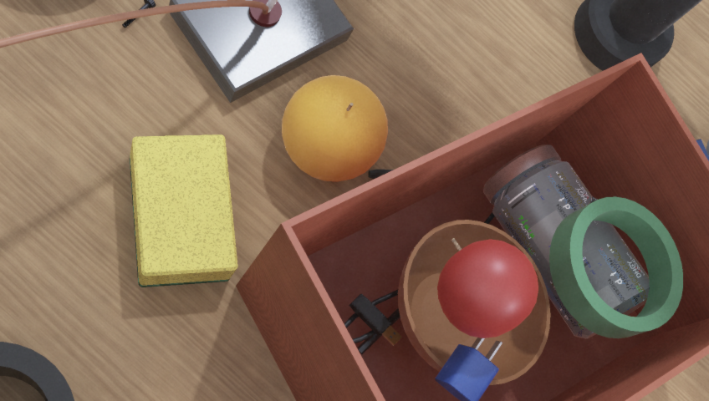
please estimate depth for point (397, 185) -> That's 64.1 centimetres.
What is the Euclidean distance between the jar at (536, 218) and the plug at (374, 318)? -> Close to 14.1 centimetres.
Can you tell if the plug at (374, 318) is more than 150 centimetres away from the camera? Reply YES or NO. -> NO
